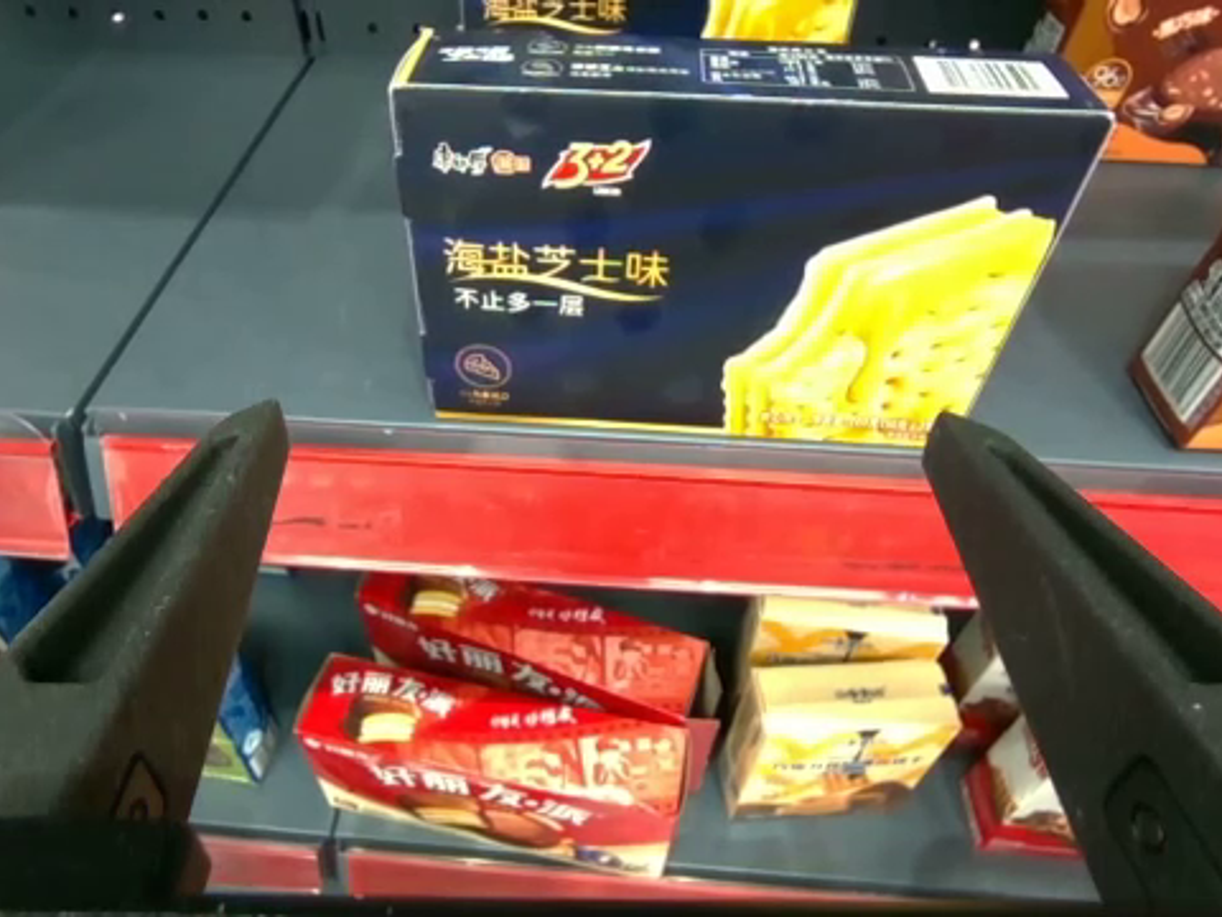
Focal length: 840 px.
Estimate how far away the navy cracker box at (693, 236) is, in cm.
20.0
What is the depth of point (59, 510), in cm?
26.1
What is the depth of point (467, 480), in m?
0.246
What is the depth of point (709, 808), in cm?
55.6
